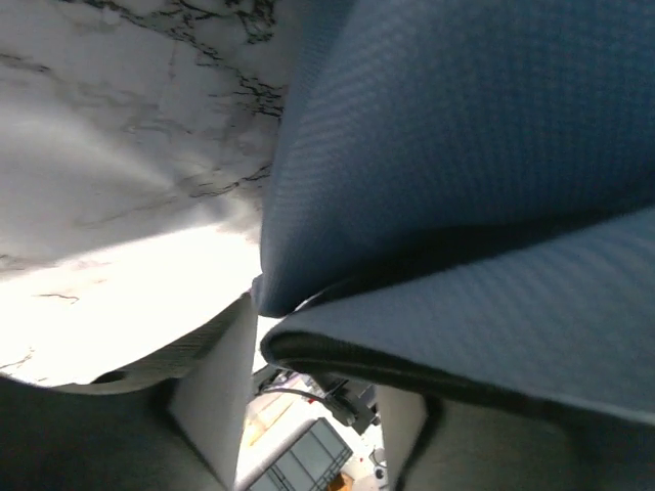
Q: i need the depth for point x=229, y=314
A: About 11.8 cm
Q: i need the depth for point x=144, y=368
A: About 7.9 cm
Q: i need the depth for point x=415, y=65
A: About 6.5 cm
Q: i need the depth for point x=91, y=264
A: About 12.5 cm
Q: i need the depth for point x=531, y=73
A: About 5.9 cm
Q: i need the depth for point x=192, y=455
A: About 8.0 cm
